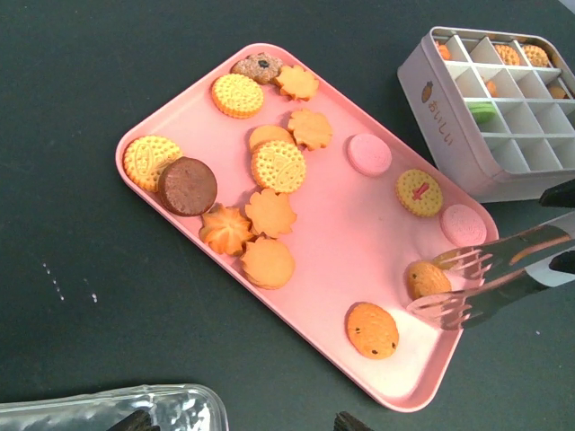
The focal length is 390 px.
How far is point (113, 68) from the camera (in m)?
0.35
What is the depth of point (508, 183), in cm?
35.7
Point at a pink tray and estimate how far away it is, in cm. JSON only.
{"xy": [358, 238], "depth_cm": 33.4}
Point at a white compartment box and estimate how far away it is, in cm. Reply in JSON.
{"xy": [545, 143], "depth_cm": 38.3}
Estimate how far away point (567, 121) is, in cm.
40.2
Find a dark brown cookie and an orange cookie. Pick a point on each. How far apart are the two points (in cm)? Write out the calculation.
Dark brown cookie: pixel (188, 180), depth ~ 28.8 cm
Orange cookie: pixel (370, 323), depth ~ 29.9 cm
Difference in the image plane ~ 17.6 cm
Depth difference = 29.9 - 28.8 = 1.1 cm
Total distance = sqrt(difference in the image plane**2 + depth difference**2) = sqrt(17.6**2 + 1.1**2) = 17.6 cm
